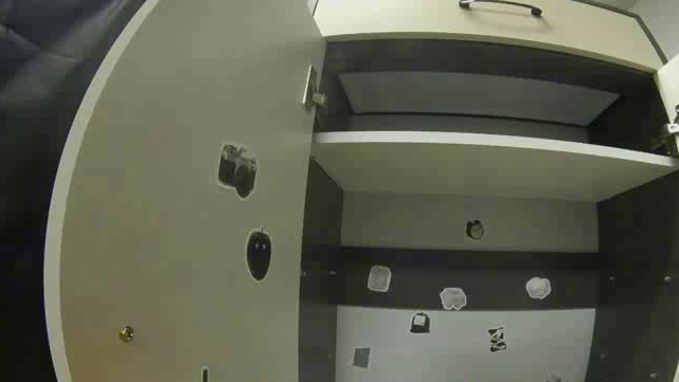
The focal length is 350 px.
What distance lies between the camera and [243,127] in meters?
0.237

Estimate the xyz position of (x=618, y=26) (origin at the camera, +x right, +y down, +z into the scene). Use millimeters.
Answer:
(431, -339, 351)

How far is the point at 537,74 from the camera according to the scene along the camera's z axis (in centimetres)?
43.4

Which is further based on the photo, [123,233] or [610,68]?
[610,68]

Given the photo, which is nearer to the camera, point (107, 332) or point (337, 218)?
point (107, 332)

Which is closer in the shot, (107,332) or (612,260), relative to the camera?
(107,332)

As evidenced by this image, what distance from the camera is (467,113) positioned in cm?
61.4

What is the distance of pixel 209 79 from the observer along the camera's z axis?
19.0 cm

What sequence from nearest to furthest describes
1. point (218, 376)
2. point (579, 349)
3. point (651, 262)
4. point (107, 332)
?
point (107, 332), point (218, 376), point (651, 262), point (579, 349)

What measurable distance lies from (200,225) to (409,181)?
37.9 cm

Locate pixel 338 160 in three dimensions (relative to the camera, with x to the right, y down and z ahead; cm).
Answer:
(-0.2, -4.6, 44.3)

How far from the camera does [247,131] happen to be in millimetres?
243

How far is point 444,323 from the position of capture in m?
0.507

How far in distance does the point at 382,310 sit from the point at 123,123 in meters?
0.510

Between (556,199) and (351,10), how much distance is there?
1.632 feet

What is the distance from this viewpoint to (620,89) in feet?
1.277

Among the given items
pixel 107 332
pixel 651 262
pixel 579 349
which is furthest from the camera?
pixel 579 349

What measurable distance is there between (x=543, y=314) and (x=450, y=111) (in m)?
0.465

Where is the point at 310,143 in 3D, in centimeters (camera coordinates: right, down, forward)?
(-3.3, -6.1, 37.8)

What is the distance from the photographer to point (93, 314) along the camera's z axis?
0.103 meters

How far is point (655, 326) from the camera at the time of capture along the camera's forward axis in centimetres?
27.8

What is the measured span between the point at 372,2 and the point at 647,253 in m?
0.577

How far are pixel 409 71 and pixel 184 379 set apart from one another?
52.0cm
